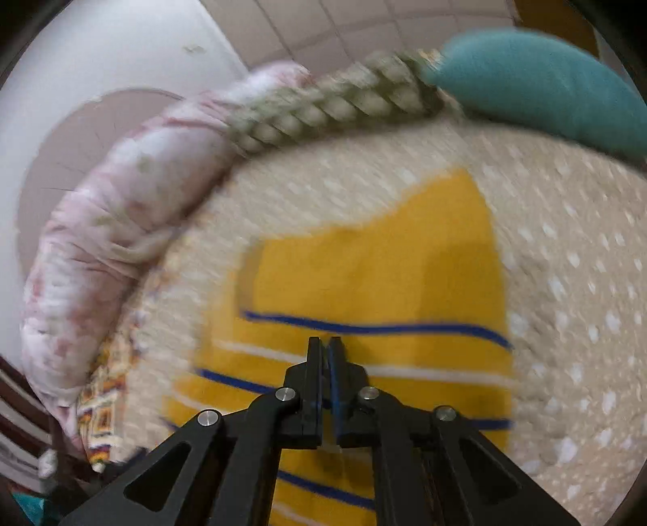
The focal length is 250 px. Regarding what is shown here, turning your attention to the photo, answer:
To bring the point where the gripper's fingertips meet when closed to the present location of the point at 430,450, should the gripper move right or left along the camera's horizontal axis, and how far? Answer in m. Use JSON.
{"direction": "right", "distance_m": 0.034}

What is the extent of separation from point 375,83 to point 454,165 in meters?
0.16

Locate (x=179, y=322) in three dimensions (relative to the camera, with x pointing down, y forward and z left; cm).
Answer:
(5.4, 27.2, 17.4)

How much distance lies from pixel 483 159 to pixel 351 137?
8.47 inches

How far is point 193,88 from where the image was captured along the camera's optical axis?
1.15 metres

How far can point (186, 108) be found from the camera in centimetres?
40.2

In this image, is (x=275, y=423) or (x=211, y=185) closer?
(x=275, y=423)

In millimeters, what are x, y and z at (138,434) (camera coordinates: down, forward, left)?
(189, 197, 220)

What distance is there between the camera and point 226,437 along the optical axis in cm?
6.2

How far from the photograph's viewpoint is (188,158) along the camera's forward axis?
0.40 meters

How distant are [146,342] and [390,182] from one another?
0.38m

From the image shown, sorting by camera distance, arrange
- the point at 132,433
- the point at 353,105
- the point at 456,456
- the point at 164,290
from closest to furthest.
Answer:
the point at 456,456, the point at 132,433, the point at 353,105, the point at 164,290

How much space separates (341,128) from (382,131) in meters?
0.07

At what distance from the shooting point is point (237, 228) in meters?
0.34

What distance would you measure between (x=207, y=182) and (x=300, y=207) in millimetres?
314

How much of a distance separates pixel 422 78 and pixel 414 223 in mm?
253

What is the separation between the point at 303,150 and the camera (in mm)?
396

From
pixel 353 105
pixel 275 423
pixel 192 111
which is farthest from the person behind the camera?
pixel 192 111

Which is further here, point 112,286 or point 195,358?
point 112,286

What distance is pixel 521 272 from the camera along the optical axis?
0.14m

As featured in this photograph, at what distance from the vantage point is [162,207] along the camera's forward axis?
40.1 centimetres

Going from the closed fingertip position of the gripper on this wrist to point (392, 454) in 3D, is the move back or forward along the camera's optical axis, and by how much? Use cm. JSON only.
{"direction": "back", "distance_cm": 7.8}

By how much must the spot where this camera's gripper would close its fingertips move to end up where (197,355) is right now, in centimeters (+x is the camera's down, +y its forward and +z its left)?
(4.3, 9.9, 12.7)

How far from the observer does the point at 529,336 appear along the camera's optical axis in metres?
0.11

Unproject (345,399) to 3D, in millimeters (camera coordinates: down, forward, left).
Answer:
(41, 77, -9)

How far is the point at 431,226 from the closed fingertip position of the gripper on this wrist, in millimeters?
103

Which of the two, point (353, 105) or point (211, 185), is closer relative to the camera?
point (353, 105)
